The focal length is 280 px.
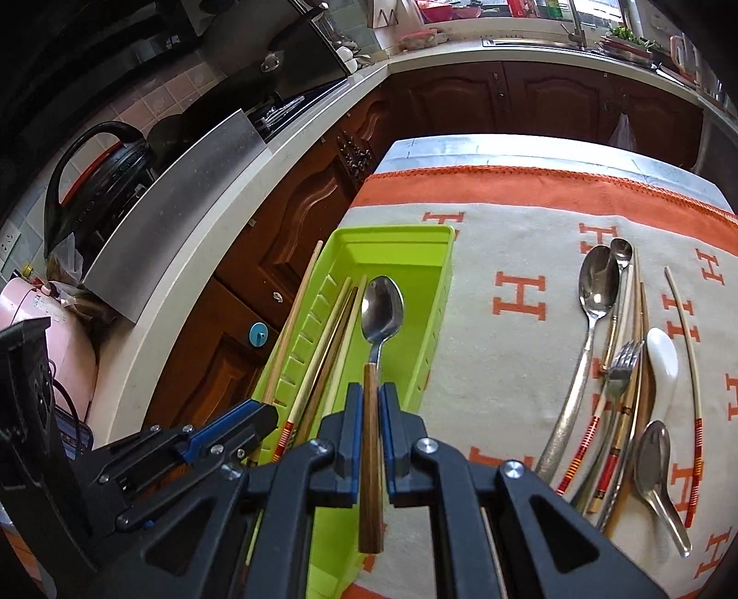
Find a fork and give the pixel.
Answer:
(622, 363)

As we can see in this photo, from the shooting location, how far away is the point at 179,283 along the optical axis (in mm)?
257

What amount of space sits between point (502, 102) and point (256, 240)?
814 mm

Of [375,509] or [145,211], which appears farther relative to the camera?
[145,211]

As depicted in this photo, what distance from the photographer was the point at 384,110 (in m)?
0.660

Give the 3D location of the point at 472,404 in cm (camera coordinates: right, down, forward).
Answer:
(7.3, 6.2, 18.5)

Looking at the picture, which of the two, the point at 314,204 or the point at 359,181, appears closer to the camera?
the point at 314,204

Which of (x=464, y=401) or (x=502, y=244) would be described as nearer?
(x=464, y=401)

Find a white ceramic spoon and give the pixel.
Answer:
(664, 360)

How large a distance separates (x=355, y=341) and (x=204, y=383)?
229 millimetres

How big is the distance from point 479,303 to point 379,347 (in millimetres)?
119

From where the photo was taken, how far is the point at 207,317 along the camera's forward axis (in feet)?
1.042

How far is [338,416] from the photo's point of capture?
0.099 m

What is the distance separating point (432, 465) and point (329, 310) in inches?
8.17

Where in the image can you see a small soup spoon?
(654,455)

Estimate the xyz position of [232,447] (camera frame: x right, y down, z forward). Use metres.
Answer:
(-0.068, 0.065, 0.117)

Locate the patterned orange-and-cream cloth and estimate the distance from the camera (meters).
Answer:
(521, 257), 0.229 meters

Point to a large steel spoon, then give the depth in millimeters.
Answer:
(595, 286), 173 millimeters

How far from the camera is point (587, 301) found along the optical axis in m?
0.177

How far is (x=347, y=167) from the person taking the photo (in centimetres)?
54.3

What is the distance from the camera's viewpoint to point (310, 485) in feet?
0.219

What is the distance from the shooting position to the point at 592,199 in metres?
0.229
